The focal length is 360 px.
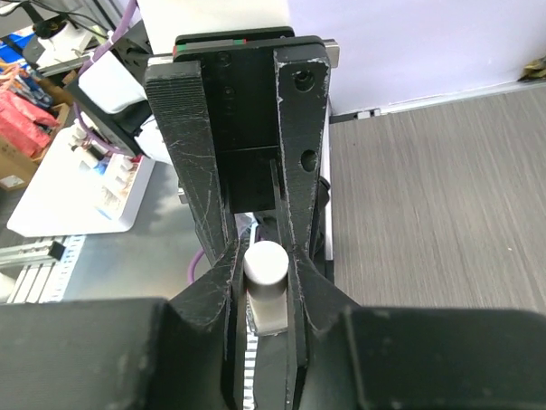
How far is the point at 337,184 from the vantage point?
55.6 cm

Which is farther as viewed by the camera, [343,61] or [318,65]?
[343,61]

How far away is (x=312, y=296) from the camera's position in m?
0.091

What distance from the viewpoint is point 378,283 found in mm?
450

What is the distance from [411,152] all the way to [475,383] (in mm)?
556

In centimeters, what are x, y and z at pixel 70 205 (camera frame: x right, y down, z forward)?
(-38.8, 0.2, 67.9)

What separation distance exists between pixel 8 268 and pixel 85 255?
0.175 m

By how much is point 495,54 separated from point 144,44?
22.67 inches

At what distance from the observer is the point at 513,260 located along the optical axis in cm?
41.5

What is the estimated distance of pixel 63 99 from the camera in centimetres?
257.7

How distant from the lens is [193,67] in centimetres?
13.1

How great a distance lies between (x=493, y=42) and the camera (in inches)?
21.91

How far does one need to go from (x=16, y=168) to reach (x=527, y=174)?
2.622 m

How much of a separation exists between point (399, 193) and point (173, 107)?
1.436 ft

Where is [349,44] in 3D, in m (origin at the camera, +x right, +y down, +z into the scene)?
(0.126, -0.264, 0.583)

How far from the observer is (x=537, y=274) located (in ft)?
1.306

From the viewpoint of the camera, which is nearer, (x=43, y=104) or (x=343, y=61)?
(x=343, y=61)

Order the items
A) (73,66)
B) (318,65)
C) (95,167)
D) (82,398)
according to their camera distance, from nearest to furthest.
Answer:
(82,398) → (318,65) → (95,167) → (73,66)

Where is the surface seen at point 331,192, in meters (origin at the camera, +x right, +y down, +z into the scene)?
(0.091, -0.020, 0.552)

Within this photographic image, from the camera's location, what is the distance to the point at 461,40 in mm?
558

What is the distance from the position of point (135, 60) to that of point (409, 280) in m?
0.383

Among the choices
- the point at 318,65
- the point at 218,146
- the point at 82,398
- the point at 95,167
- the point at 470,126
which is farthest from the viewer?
the point at 95,167

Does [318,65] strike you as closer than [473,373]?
No
